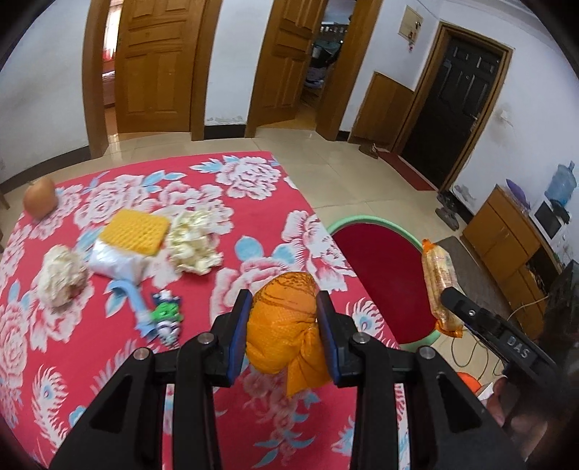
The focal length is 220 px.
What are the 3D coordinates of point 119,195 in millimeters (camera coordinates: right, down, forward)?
(-258, -68, 264)

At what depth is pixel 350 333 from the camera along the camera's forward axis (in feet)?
0.273

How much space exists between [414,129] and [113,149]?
3.222 m

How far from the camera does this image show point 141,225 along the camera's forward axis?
8.65 inches

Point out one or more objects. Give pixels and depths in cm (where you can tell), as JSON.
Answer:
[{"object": "apple", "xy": [41, 197]}, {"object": "counter", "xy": [253, 231], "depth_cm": 27.6}, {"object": "yellow sponge", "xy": [135, 233], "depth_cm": 21.1}, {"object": "knotted orange bag", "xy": [286, 325], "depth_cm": 9.9}]

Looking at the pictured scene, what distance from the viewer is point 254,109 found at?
1586 mm

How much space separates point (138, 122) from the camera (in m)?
1.455

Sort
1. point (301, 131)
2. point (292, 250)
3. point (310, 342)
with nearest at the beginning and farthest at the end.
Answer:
point (310, 342) < point (292, 250) < point (301, 131)

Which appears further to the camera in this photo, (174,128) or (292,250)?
(174,128)

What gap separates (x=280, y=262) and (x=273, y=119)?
2.249 meters

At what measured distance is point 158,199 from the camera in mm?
276

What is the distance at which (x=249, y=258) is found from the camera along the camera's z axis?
0.806 feet

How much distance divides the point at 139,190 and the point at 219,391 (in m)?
0.296

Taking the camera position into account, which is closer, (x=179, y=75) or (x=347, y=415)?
(x=347, y=415)

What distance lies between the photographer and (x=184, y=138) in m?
1.552

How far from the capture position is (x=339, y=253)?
28.2cm

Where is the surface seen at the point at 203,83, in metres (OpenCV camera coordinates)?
(-0.610, -1.134, 1.240)

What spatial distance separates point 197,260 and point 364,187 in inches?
62.96
